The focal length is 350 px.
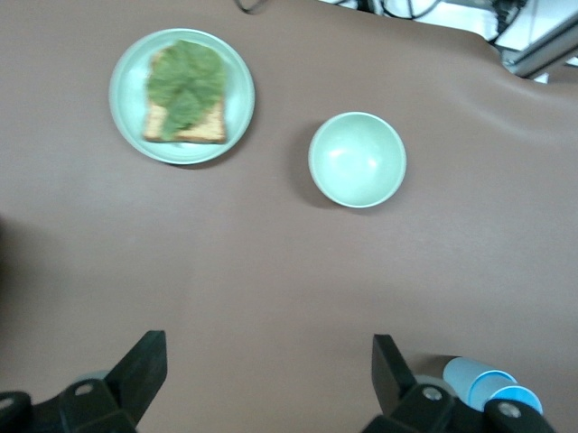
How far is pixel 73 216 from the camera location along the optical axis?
0.51 meters

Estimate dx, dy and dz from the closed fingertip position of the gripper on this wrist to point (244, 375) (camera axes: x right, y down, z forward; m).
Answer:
(-0.060, 0.168, 0.353)

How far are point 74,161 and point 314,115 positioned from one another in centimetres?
36.3

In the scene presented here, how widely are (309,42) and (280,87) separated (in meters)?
0.09

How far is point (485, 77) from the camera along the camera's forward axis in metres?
0.57

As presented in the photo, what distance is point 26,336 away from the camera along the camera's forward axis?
1.621ft

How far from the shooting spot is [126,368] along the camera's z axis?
0.395 ft

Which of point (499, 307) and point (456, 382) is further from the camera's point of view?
point (499, 307)

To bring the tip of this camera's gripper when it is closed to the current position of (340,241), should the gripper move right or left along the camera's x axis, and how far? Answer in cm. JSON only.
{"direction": "right", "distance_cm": 8.6}

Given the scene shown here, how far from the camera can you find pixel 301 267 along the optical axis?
531 millimetres

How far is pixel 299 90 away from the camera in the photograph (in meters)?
0.54

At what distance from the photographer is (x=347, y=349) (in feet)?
1.75

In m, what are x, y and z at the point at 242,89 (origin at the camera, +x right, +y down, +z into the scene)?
(-0.073, -0.195, 0.520)

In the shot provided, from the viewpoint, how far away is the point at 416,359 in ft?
1.77

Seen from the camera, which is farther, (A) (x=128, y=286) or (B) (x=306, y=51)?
(B) (x=306, y=51)

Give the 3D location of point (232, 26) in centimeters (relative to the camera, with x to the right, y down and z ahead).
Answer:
(-9.1, -29.9, 53.5)

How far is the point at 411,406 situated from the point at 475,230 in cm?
52.4

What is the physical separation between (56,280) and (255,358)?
309 mm

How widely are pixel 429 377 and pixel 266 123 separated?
467mm

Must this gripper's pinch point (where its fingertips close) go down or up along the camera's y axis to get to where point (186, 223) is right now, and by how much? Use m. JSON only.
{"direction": "up", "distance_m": 0.058}

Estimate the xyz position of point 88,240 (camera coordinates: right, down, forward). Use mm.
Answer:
(-295, 29, 506)

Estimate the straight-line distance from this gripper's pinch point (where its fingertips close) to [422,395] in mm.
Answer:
78

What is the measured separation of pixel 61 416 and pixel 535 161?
0.68 meters

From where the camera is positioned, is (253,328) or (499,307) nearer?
(253,328)

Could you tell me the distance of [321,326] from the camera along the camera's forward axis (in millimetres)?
530
